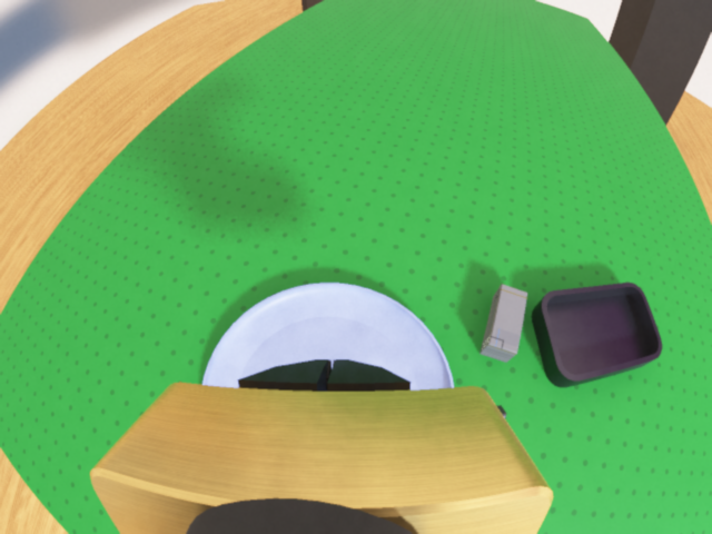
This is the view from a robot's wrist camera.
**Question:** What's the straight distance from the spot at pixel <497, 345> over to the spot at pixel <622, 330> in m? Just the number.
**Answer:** 0.134

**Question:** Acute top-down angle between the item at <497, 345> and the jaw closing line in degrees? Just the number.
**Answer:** 67

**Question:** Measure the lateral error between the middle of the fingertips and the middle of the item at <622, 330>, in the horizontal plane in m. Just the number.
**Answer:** 0.211

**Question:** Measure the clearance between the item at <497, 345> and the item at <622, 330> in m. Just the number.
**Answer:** 0.014

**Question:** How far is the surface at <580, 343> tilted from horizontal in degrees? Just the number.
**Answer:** 0

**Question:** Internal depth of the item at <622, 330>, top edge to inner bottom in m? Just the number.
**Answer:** 0.015

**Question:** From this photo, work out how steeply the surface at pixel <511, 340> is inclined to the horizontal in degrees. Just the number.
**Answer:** 0

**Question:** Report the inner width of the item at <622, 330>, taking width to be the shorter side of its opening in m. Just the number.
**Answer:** 0.065

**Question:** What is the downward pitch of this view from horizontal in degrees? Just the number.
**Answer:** 58

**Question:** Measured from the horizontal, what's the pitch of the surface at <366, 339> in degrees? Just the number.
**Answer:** 0

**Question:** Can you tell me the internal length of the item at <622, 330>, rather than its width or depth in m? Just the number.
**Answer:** 0.111

